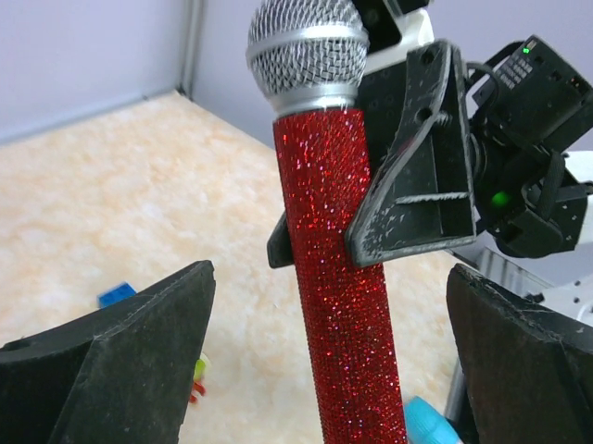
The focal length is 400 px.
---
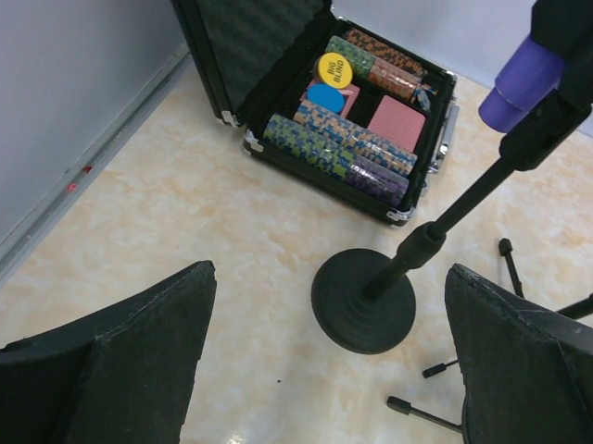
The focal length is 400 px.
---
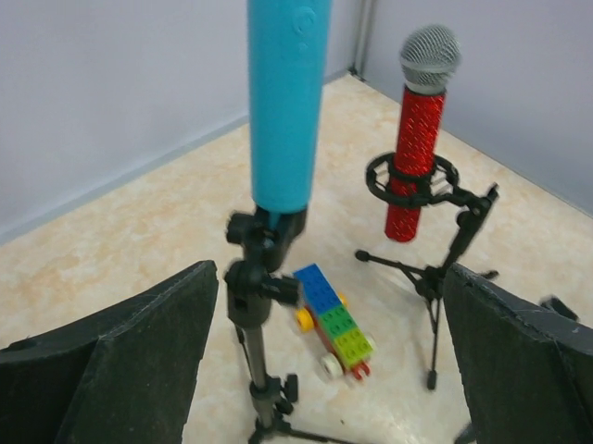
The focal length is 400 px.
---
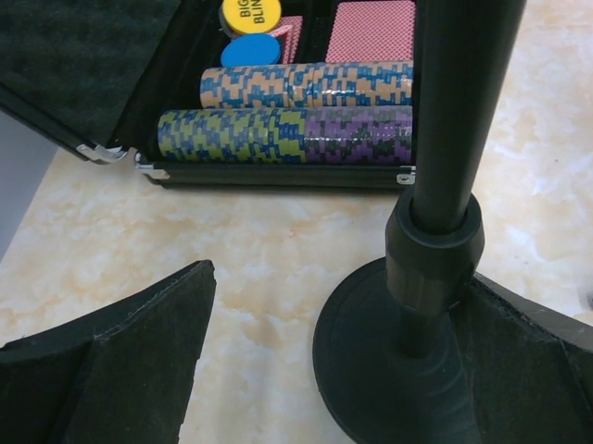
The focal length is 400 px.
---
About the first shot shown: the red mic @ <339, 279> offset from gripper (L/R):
0.005 meters to the right
